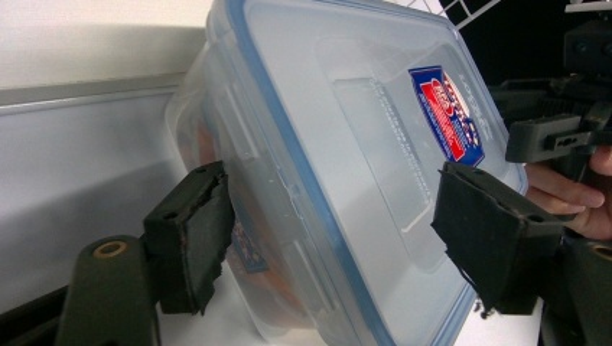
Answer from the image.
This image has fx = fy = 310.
the container at 347,144 distance to camera - 93 mm.
the point at 260,139 distance to camera - 79 mm.
the point at 554,240 distance to camera - 63 mm.
the point at 233,198 distance to camera - 91 mm.
the point at 10,146 distance to camera - 96 mm.
the point at 527,261 distance to camera - 65 mm.
the point at 38,182 depth from viewpoint - 97 mm.
